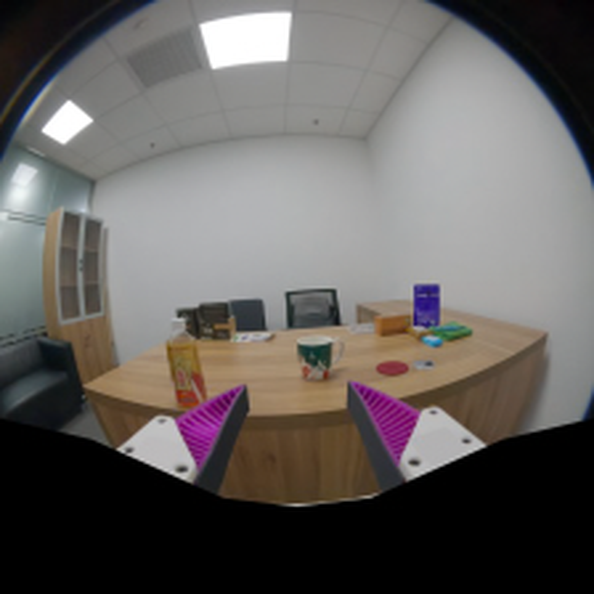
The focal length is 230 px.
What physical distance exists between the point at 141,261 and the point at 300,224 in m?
1.662

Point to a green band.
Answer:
[316, 356]

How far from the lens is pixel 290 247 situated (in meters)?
2.083

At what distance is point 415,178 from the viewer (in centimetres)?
142.0

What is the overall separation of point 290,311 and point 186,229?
4.186 ft

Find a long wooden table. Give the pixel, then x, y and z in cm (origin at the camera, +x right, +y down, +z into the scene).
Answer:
(361, 359), at (18.8, 18.8, 65.2)

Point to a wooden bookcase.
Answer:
(83, 279)

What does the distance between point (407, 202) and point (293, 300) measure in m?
1.241

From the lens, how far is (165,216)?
76.77 inches

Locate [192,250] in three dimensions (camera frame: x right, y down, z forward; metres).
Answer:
(-1.005, -0.427, 2.005)

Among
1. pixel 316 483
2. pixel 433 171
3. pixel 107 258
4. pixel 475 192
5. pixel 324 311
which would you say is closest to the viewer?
pixel 316 483

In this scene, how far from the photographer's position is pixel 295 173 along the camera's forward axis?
2.034 meters

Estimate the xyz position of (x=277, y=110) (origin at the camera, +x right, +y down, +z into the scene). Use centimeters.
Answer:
(-18.9, -164.3, 154.2)

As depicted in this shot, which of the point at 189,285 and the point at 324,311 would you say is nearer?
the point at 324,311

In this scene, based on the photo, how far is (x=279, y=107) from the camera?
1.505 metres

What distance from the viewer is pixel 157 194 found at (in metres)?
1.919

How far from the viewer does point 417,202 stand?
1.471 meters

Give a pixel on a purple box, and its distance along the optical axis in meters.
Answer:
(428, 306), 0.862 meters

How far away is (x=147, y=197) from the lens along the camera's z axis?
1.909 m

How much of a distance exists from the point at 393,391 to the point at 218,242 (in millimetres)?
1972

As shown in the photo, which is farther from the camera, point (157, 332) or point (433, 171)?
point (157, 332)
